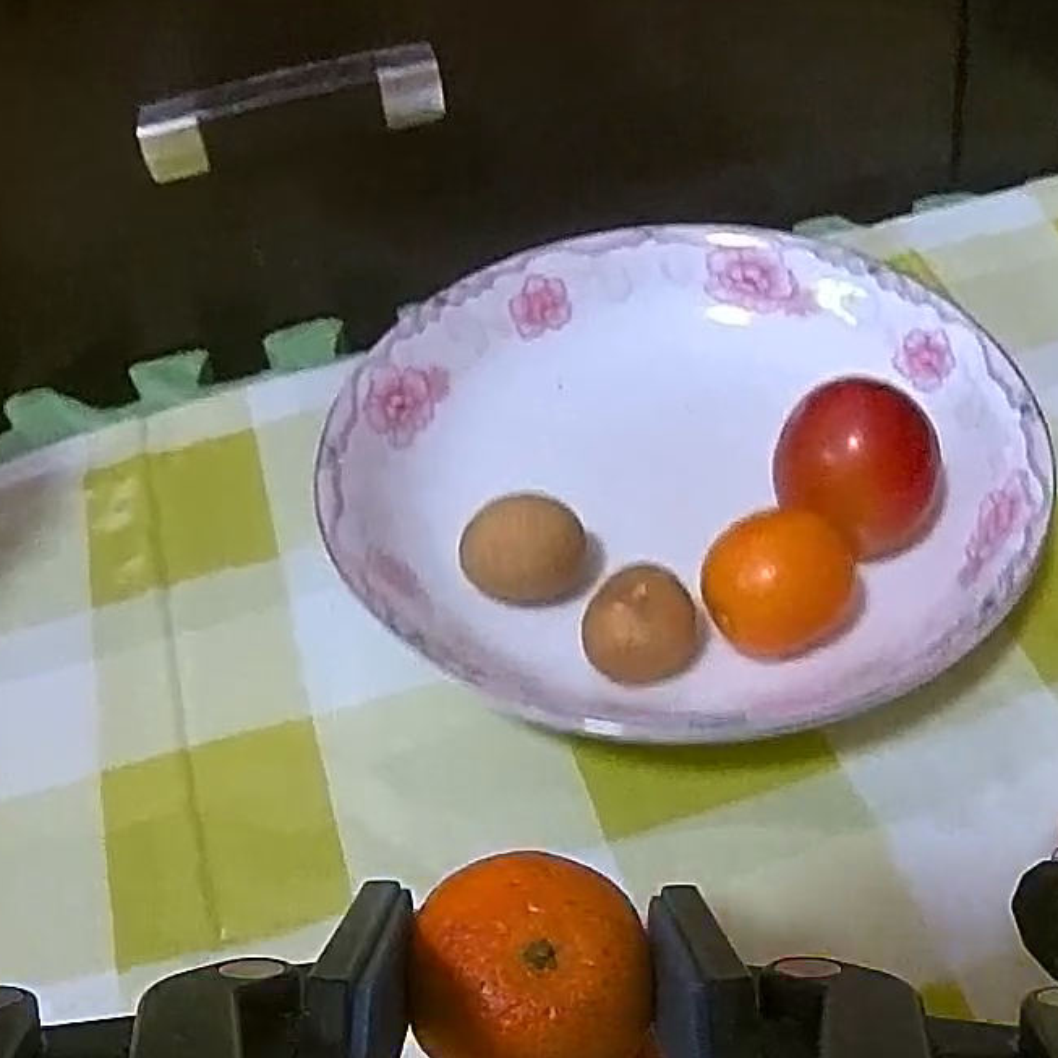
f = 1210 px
<question>To line the red tomato at [856, 459] up vertically with the drawer handle in the picture, must the red tomato at [856, 459] slide to the right?
a) yes
b) no</question>
<answer>b</answer>
<question>If the image were spun half a turn in its own plane, would the red tomato at [856, 459] lie to the left or right of the orange fruit at [532, 963]?
a) right
b) left</question>
<answer>b</answer>
<question>If the photo is rotated 90 degrees clockwise, which ends up farther right: the red tomato at [856, 459] or the drawer handle?
a) the drawer handle
b) the red tomato</question>
<answer>a</answer>
